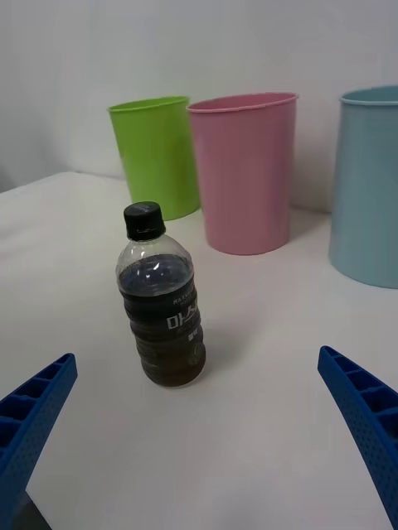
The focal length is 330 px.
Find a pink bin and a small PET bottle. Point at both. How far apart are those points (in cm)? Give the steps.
Pink bin: at (243, 171), depth: about 45.1 cm
Small PET bottle: at (161, 306), depth: about 27.0 cm
Gap in the image plane: about 19.1 cm
Depth gap = 45.1 - 27.0 = 18.1 cm
Distance = sqrt(gap in the image plane^2 + depth gap^2) = sqrt(19.1^2 + 18.1^2) = 26.3 cm
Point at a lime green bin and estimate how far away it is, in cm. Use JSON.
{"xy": [156, 152], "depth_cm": 60.3}
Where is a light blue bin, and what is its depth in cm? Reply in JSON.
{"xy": [366, 186], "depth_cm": 37.2}
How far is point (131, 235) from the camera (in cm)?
25.8
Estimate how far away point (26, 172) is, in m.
1.352
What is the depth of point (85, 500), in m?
0.248
